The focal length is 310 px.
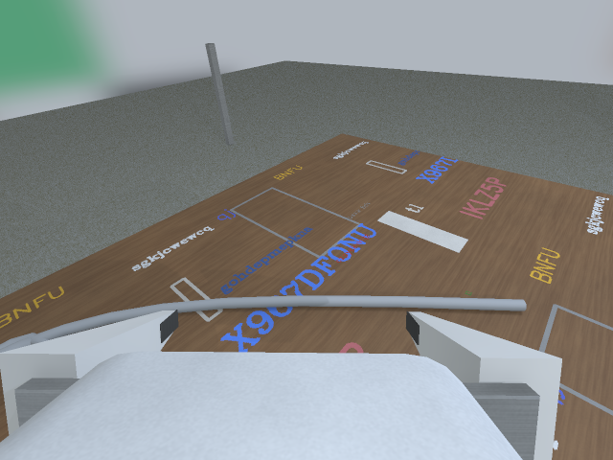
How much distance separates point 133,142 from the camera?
244.6 centimetres

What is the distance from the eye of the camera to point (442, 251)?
230 millimetres

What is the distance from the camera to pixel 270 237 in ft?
0.837

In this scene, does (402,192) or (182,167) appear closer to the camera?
(402,192)

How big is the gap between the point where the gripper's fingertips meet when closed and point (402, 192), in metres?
0.206

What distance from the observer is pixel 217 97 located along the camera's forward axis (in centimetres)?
208.4

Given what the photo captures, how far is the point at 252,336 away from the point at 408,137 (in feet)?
7.545

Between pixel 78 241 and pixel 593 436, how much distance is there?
1.709 meters

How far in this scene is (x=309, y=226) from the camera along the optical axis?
0.264 metres

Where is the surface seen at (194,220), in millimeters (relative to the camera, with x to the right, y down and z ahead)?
(-102, -8, 281)

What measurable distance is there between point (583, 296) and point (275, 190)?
25.6 cm

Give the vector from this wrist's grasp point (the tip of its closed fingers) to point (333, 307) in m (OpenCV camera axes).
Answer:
(0.024, 0.007, 0.050)

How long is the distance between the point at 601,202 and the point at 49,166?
280.4 centimetres

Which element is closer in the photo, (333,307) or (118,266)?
(333,307)

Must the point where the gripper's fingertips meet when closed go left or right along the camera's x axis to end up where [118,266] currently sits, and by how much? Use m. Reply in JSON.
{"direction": "left", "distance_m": 0.137}

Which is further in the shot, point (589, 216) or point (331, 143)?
point (331, 143)

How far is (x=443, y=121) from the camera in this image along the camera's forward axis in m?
2.467

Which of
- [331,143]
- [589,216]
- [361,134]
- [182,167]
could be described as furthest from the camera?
[361,134]

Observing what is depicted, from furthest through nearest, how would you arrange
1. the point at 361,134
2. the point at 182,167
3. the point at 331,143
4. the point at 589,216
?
the point at 361,134 > the point at 182,167 > the point at 331,143 > the point at 589,216

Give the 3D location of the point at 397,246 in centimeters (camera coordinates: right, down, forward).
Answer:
(7.1, 1.3, 23.7)

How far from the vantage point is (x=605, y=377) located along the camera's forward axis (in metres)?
0.150

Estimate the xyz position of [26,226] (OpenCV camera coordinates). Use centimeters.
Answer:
(-138.7, -1.7, 151.4)

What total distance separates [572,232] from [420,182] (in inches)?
5.08

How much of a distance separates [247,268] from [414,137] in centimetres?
226.0

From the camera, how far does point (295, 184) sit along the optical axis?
328 mm

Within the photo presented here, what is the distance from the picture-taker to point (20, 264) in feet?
4.187
